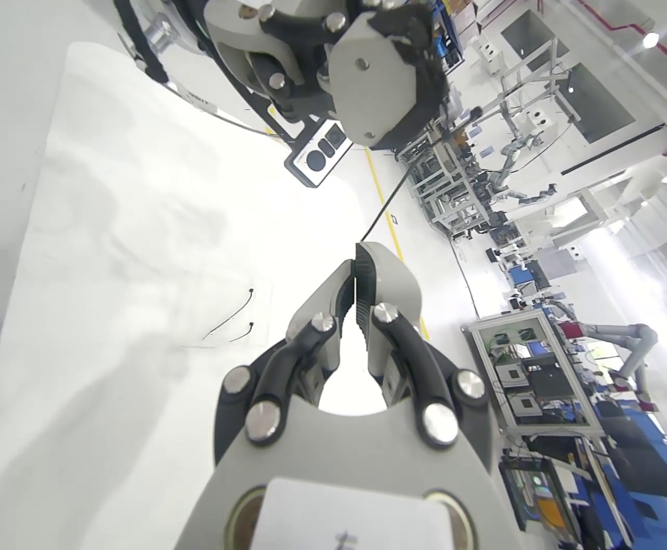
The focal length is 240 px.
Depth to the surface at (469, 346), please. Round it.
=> The distance from the camera to the surface at (469, 346) is 3.17 m.
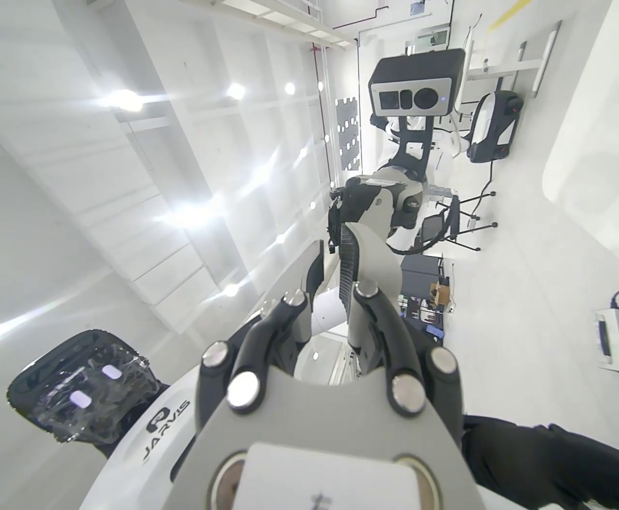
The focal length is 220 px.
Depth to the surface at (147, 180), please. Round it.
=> The distance from the camera to the surface at (147, 180) is 3.68 m.
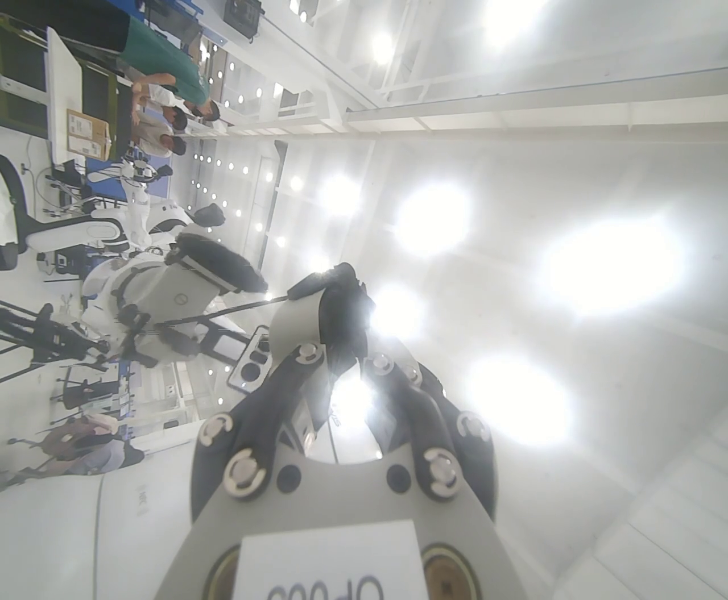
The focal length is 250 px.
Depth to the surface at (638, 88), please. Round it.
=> The distance from the camera to the surface at (638, 88) is 1.32 m.
